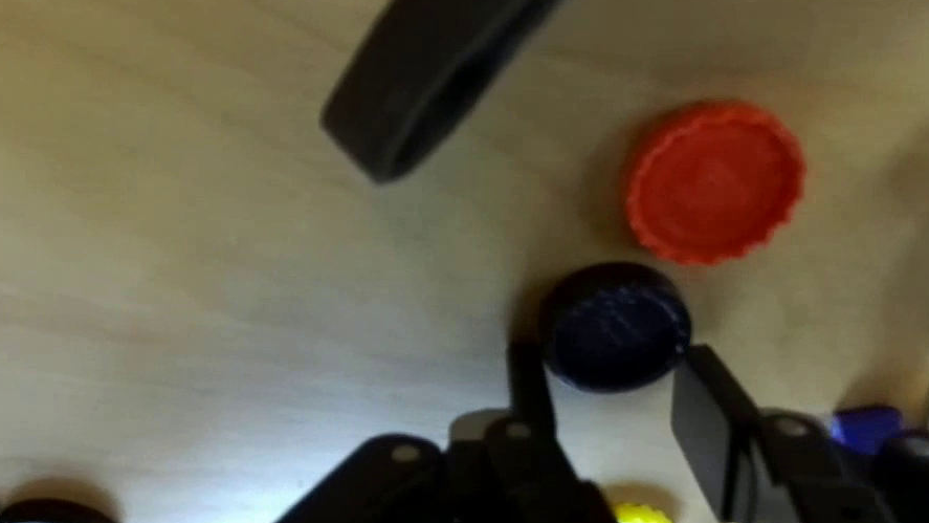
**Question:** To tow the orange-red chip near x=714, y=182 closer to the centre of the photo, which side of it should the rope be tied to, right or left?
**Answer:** left

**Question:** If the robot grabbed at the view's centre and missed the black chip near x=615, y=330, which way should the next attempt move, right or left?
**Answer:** right

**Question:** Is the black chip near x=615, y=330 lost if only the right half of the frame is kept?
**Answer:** no

